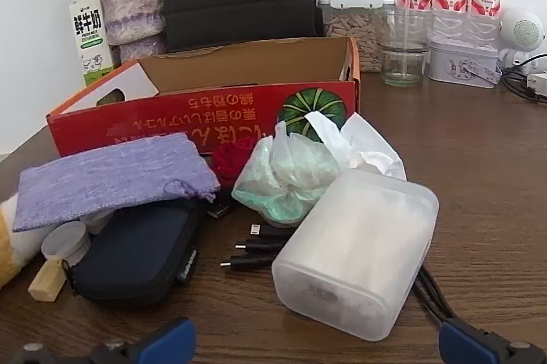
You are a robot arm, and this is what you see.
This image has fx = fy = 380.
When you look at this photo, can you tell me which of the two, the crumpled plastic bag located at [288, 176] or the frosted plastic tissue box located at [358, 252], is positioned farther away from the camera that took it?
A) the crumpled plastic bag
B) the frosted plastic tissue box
A
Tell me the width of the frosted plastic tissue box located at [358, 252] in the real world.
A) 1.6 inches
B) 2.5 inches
B
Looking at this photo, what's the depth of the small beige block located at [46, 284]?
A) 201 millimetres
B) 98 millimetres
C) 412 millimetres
A
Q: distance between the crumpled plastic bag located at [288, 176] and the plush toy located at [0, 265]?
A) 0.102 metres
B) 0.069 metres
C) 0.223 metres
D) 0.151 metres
C
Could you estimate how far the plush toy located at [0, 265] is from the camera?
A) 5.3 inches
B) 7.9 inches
B
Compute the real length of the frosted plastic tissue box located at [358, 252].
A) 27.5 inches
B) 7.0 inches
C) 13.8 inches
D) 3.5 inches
D
